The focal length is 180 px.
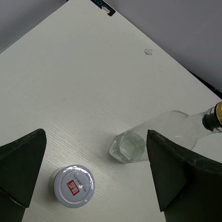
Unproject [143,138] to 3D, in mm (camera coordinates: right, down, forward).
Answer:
(53, 45, 299)

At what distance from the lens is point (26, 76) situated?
38.4 cm

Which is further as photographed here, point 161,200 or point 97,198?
point 97,198

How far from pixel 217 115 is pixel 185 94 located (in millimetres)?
389

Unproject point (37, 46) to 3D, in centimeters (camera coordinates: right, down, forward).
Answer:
(-17.3, -15.0, 41.7)

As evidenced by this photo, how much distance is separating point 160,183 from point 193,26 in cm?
52.6

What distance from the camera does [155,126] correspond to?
0.271 m

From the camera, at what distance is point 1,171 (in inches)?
3.25

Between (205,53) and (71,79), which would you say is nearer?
(71,79)

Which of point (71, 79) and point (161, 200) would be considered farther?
point (71, 79)

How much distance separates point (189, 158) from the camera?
0.087 metres

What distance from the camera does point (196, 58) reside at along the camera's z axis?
58.5 cm

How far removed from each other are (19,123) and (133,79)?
1.003ft

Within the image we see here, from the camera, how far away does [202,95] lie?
0.586 m

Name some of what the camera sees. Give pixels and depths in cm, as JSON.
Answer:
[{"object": "white-lidded jar", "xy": [74, 186], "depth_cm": 26.3}]

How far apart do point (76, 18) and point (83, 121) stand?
0.292m

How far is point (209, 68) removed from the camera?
0.595 meters

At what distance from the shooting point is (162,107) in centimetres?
50.5
